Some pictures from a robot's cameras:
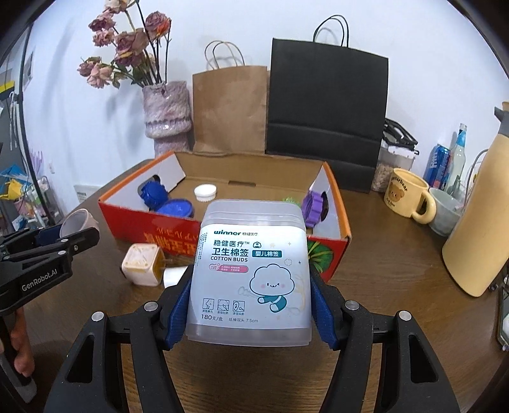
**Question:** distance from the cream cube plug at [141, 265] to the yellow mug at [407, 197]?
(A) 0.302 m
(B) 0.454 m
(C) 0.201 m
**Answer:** (B) 0.454 m

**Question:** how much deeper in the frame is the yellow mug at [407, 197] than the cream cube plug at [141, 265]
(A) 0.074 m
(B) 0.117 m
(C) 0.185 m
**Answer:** (B) 0.117 m

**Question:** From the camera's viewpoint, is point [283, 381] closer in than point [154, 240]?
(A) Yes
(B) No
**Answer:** (A) Yes

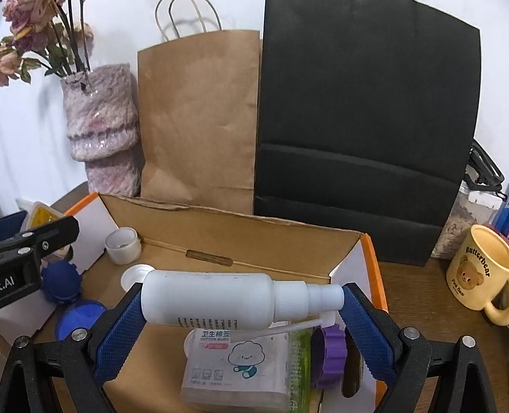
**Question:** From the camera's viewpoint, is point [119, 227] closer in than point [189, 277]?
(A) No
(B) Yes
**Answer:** (A) No

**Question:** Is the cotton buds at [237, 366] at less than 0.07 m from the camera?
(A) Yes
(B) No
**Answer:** (B) No

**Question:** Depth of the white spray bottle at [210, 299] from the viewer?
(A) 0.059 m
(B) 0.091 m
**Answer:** (B) 0.091 m

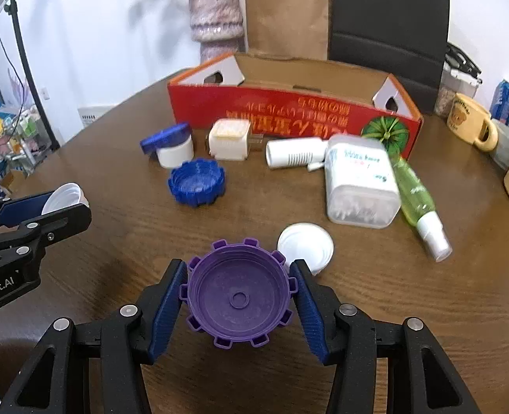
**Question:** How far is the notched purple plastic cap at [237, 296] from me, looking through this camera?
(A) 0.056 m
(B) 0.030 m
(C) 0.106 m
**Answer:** (C) 0.106 m

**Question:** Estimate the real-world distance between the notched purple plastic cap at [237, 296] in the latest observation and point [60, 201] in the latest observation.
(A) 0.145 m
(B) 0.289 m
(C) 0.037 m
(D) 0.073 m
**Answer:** (A) 0.145 m

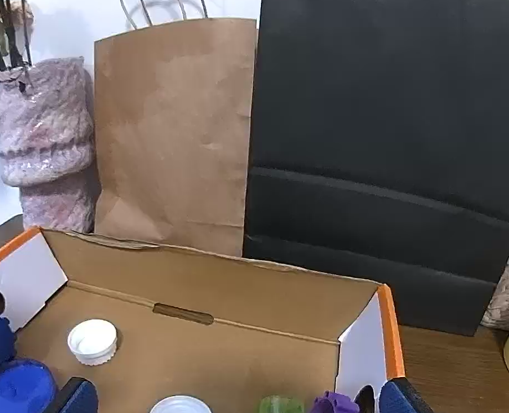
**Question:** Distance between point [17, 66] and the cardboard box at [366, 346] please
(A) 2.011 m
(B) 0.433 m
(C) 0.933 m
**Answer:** (B) 0.433 m

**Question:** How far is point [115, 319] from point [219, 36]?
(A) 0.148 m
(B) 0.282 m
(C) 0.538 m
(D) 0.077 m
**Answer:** (B) 0.282 m

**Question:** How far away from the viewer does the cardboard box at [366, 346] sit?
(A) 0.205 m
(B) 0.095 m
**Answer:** (A) 0.205 m

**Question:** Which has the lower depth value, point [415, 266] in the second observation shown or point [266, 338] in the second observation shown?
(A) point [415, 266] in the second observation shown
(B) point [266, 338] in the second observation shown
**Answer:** (B) point [266, 338] in the second observation shown

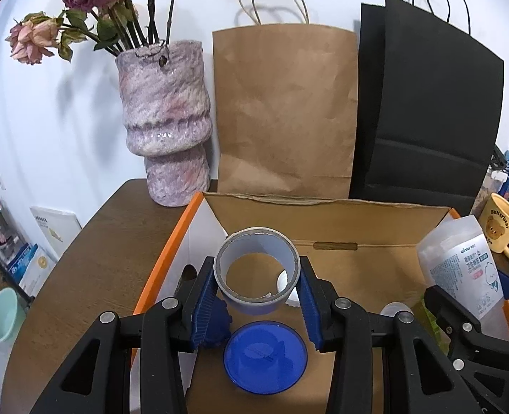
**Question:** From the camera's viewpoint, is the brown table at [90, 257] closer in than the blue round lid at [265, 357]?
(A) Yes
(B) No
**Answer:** (B) No

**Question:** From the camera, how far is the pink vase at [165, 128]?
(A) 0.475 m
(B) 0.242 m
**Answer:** (B) 0.242 m

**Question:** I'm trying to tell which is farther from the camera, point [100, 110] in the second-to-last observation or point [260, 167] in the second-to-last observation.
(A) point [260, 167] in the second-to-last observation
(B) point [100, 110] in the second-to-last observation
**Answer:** (B) point [100, 110] in the second-to-last observation

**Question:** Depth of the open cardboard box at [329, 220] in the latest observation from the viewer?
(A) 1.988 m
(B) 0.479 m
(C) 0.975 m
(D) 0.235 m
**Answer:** (D) 0.235 m

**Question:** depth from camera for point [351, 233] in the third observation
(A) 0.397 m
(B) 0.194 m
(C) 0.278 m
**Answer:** (B) 0.194 m

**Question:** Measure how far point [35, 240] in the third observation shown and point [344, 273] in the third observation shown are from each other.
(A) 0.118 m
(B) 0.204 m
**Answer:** (B) 0.204 m

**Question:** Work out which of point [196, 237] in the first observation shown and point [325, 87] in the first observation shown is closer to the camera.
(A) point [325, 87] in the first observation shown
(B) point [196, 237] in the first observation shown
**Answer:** (B) point [196, 237] in the first observation shown

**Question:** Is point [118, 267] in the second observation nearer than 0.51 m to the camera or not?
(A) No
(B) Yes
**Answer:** (B) Yes

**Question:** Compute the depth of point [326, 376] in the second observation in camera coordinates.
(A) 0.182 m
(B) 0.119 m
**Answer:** (B) 0.119 m

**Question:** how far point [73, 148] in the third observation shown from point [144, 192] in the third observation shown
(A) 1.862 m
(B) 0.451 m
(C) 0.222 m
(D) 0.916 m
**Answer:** (C) 0.222 m

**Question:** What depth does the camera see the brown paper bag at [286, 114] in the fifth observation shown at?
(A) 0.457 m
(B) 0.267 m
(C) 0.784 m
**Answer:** (B) 0.267 m

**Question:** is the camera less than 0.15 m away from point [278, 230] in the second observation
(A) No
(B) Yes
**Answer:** (A) No

